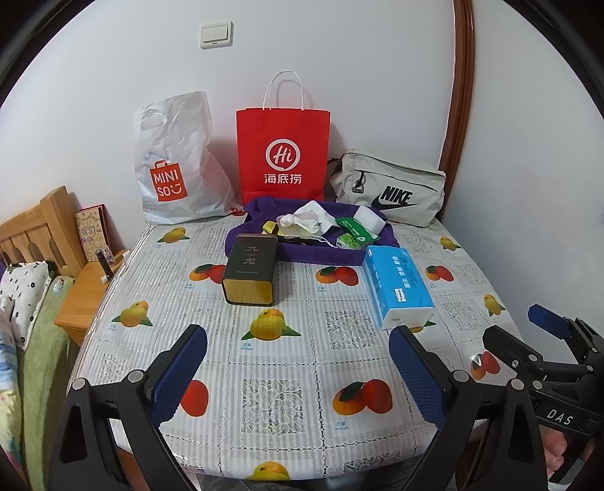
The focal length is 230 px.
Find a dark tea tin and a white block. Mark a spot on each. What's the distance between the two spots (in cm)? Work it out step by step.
Dark tea tin: pixel (250, 270), depth ≈ 35.0 cm
White block: pixel (369, 217), depth ≈ 52.7 cm
Difference in the image plane ≈ 27.1 cm
Depth difference = 52.7 - 35.0 = 17.7 cm
Straight-line distance = sqrt(difference in the image plane^2 + depth difference^2) = sqrt(27.1^2 + 17.7^2) = 32.4 cm
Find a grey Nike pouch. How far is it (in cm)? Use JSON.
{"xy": [388, 189], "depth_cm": 57.5}
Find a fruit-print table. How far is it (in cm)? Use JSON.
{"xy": [287, 392], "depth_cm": 26.7}
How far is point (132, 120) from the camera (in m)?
0.476
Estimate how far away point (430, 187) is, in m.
0.576
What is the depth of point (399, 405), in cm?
25.0
